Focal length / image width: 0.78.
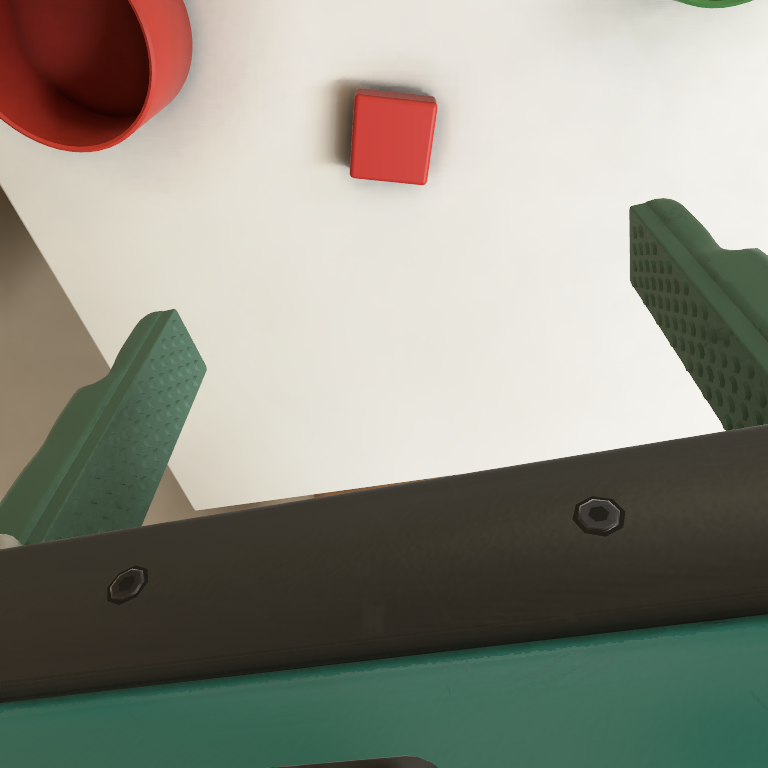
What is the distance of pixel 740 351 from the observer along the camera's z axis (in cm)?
9.3

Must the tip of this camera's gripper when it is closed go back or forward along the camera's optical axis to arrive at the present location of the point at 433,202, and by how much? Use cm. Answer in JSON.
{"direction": "forward", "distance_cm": 13.2}

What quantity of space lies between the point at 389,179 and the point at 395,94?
0.109 ft

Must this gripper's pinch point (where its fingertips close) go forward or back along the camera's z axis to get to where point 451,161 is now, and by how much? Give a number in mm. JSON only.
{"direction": "forward", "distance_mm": 120}

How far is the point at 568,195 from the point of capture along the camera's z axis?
0.280m

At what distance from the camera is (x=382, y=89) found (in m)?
0.254

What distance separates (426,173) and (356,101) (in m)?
0.041

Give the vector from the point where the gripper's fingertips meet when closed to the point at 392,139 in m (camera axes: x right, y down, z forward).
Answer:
(0.000, -0.080, 0.101)

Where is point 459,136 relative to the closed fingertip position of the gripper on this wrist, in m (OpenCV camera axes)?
(0.030, -0.086, 0.114)

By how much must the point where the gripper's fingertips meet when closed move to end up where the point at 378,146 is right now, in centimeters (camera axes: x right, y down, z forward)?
(-0.6, -7.7, 10.3)

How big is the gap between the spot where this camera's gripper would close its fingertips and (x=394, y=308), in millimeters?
168

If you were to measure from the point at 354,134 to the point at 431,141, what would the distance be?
0.032 m

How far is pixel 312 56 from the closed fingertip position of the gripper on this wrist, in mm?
150

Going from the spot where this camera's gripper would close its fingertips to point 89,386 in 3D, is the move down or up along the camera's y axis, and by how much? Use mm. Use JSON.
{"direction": "down", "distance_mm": 23}

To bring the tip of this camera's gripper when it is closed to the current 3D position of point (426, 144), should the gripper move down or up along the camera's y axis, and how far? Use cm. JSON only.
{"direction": "up", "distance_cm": 7.8}

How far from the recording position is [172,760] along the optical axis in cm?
4.9

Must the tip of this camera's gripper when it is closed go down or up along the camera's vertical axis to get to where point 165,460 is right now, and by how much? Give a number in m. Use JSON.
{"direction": "down", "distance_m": 0.039}

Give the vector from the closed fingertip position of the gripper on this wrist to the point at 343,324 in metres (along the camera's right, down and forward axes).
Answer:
(-0.025, -0.010, 0.173)

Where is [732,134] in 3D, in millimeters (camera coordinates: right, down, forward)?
(151, -108, 263)

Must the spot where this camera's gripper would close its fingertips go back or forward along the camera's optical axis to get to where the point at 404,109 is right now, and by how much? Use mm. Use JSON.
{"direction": "forward", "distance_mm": 94}
